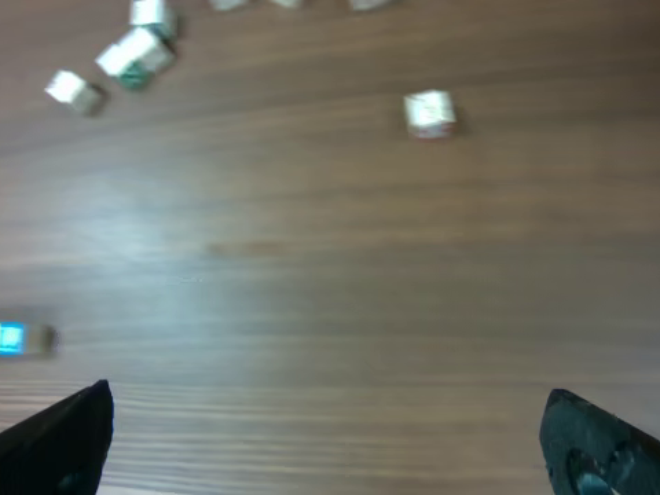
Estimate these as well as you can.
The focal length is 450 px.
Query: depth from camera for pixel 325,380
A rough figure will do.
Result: 16 inches
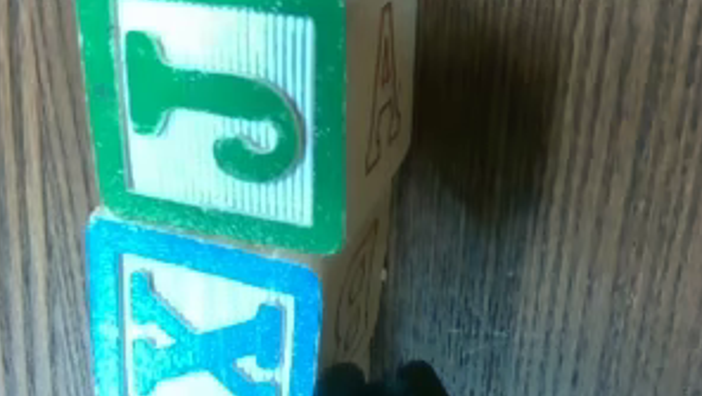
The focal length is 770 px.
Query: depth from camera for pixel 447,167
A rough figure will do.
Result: 4 inches
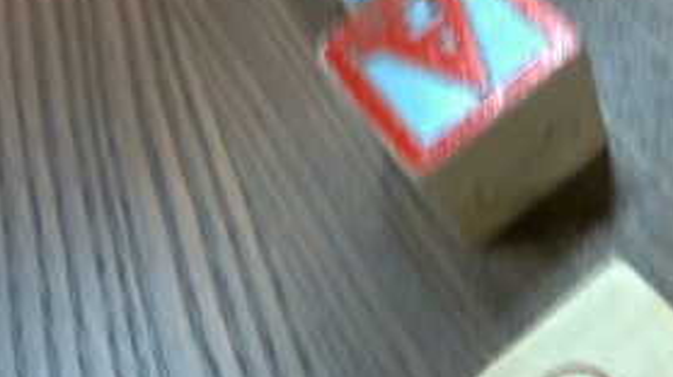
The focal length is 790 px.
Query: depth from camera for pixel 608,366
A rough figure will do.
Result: 4 inches
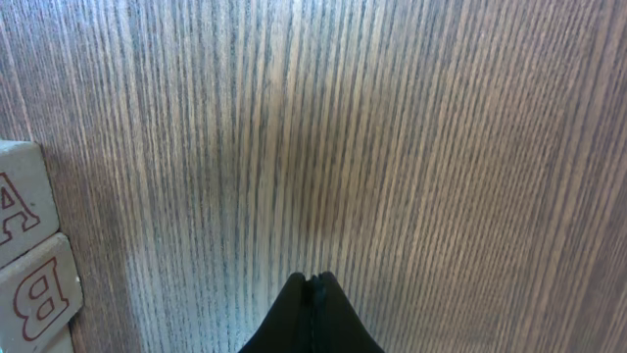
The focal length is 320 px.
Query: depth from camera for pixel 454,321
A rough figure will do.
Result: 5 inches
